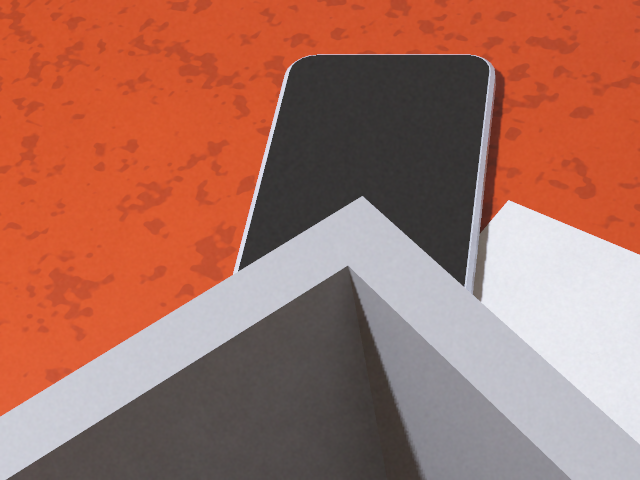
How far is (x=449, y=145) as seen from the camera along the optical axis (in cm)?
47.2

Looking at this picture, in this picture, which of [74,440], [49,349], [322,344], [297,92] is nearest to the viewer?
[74,440]

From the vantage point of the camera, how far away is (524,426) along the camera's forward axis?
0.650ft

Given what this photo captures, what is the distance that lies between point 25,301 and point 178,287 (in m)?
0.052

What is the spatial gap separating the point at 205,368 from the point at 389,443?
0.052 m

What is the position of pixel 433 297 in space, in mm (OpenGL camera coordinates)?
(18, -9, -217)

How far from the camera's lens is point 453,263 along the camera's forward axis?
1.431 ft

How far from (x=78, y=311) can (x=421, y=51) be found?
163 mm

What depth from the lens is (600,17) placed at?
52.0cm

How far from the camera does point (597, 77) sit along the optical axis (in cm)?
49.8

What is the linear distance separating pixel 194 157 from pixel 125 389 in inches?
11.45

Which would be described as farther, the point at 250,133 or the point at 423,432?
the point at 250,133

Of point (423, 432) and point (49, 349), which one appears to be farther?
point (49, 349)

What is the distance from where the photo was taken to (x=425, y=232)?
0.447 metres

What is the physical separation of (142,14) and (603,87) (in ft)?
0.613

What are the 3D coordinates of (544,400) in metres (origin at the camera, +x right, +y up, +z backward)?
(0.032, -0.023, -0.201)

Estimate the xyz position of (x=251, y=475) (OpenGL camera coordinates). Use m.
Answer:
(-0.012, -0.041, -0.241)

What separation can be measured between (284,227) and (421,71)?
0.280 ft

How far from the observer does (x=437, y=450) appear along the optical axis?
234 millimetres

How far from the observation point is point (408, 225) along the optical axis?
0.450 meters

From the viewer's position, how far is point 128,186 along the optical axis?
49.3 cm

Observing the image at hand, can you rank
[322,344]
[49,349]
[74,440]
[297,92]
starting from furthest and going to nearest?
[297,92] > [49,349] > [322,344] > [74,440]
